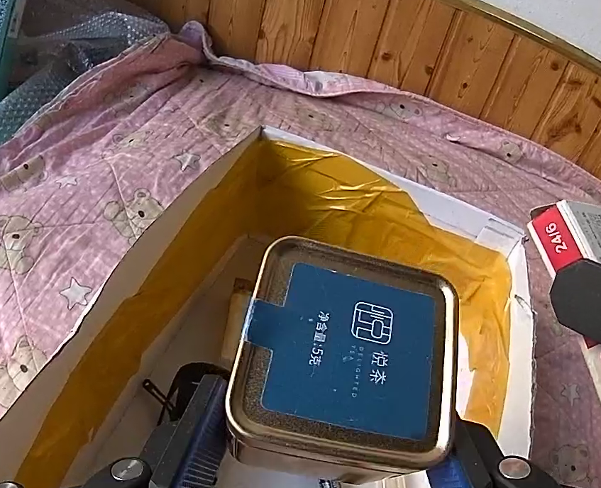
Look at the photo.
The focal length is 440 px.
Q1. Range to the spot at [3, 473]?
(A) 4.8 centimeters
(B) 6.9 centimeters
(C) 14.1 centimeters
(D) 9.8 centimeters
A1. (C)

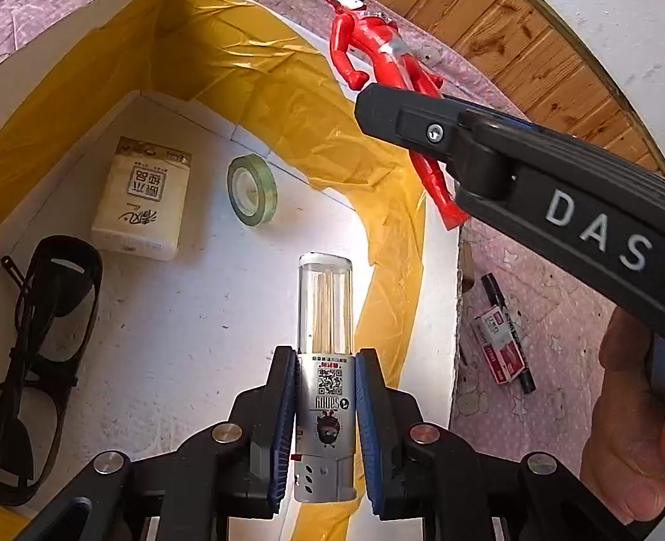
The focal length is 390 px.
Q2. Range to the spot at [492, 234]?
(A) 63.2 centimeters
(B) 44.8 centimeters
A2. (B)

